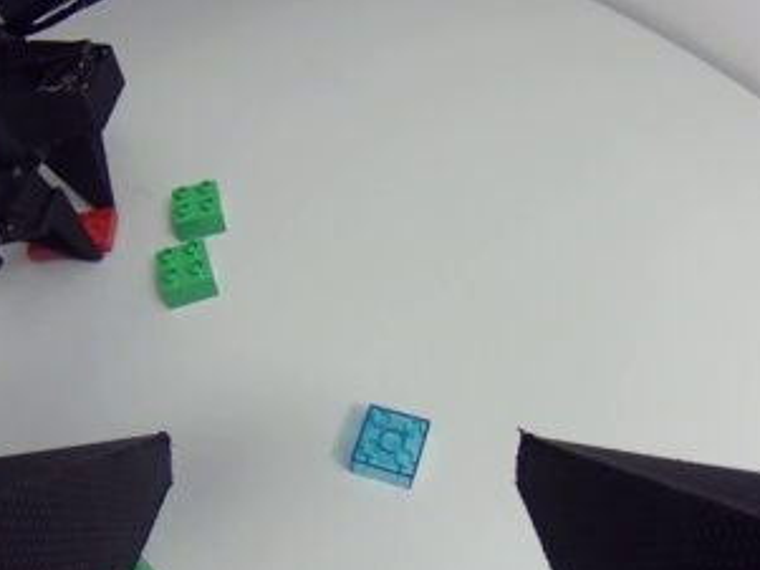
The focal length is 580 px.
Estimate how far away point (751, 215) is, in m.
0.374
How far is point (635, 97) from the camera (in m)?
0.456
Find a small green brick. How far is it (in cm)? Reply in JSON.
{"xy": [198, 203], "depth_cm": 35.5}
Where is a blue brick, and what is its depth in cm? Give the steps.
Position in the image: (392, 432)
Edge pixels: (379, 480), (398, 412)
Span in the image = √((398 - 379)² + (480 - 412)²) = 71 px
Actual span ≈ 3.4 cm
Depth = focal length · actual span / span in the image = 580 · 3.4 / 71 = 27.8 cm
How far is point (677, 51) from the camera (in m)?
0.514
